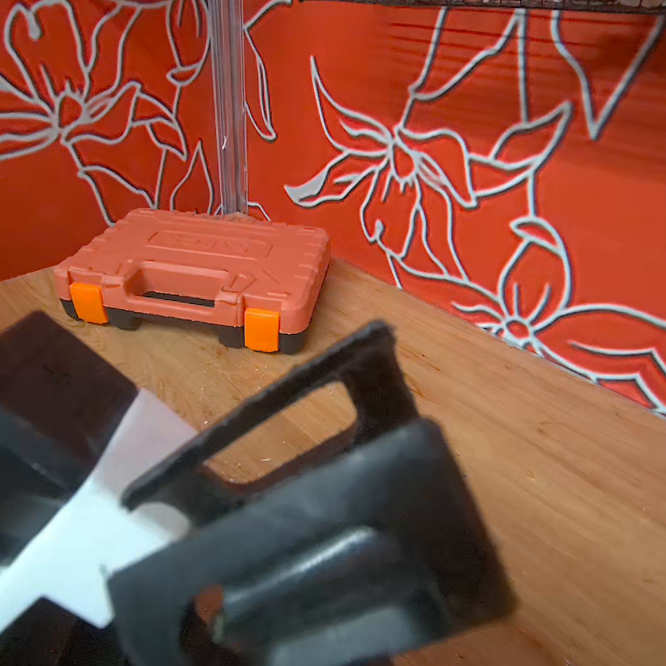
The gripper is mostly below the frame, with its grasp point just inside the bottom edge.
Query: Moving forward 20 cm along where it's aimed, does the hand stay short of the orange tool case at pixel x=193, y=282?
Result: Yep.
Query: what's the side-to-side gap from the fingers to the orange tool case at pixel x=193, y=282
Result: Left: 10.6 cm.
